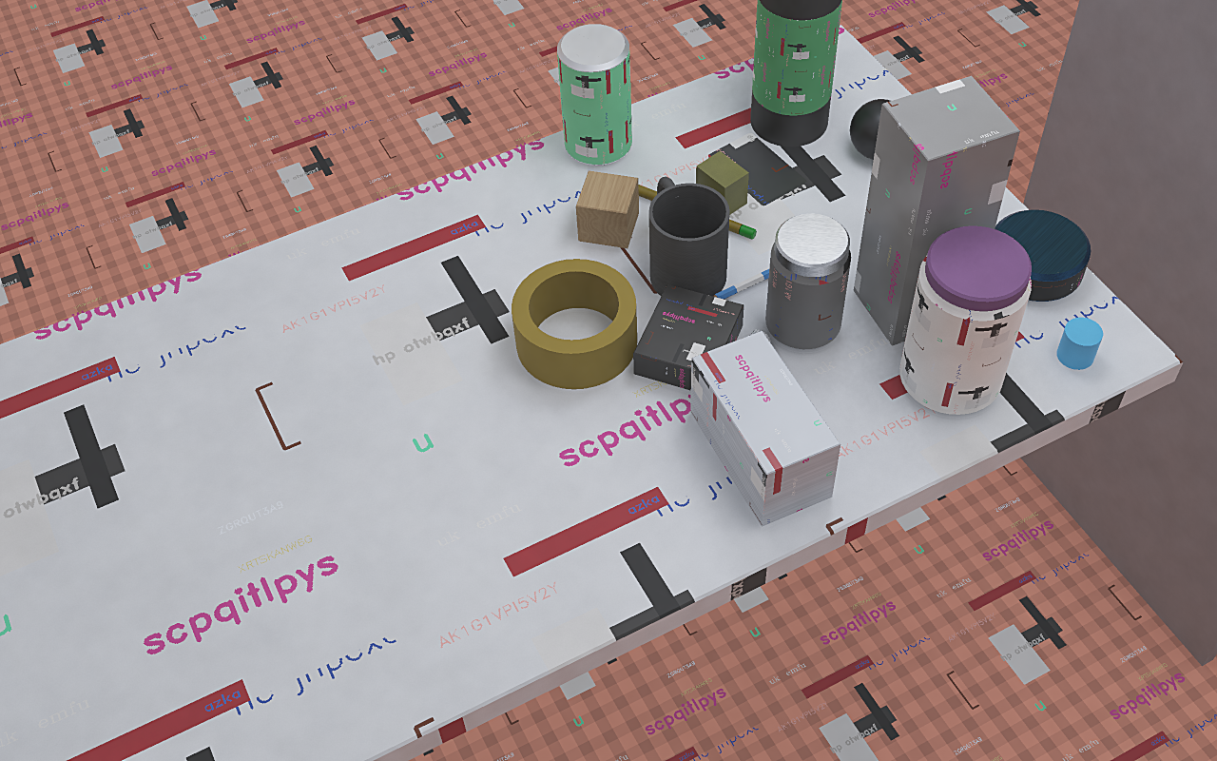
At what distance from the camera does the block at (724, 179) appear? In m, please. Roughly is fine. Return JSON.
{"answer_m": 1.28}
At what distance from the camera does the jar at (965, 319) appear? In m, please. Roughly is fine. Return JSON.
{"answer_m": 1.06}
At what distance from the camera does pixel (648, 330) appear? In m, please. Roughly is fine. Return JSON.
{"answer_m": 1.18}
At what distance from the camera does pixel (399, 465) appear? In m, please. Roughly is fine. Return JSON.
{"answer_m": 1.15}
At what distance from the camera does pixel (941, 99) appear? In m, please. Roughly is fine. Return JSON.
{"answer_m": 1.07}
